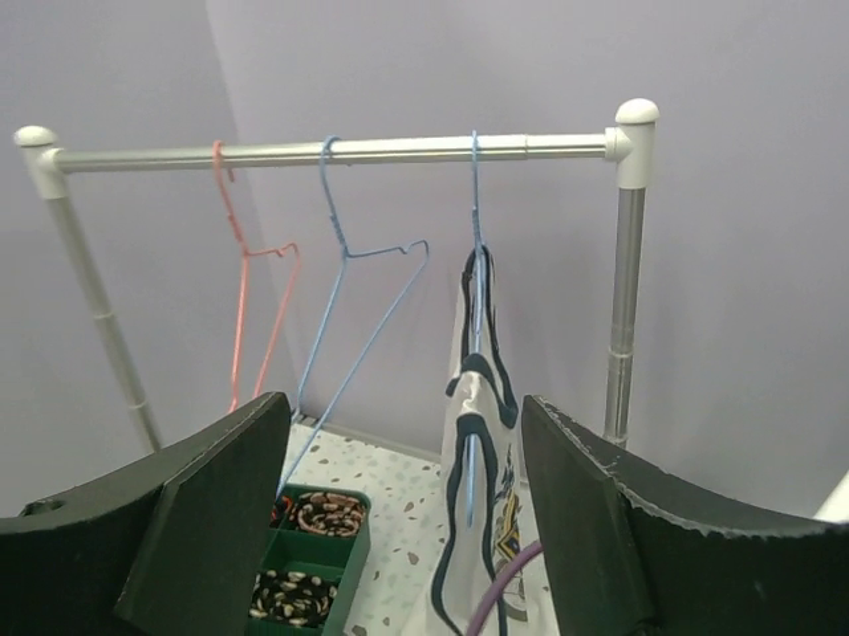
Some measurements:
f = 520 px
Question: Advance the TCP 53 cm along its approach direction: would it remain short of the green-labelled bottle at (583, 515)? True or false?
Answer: No green-labelled bottle in this image

Question: The distance from the gripper fingertips to the rail at (332, 151) is what in centimeters? Just the number.
Answer: 34.0

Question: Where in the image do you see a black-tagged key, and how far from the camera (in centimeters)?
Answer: Not visible

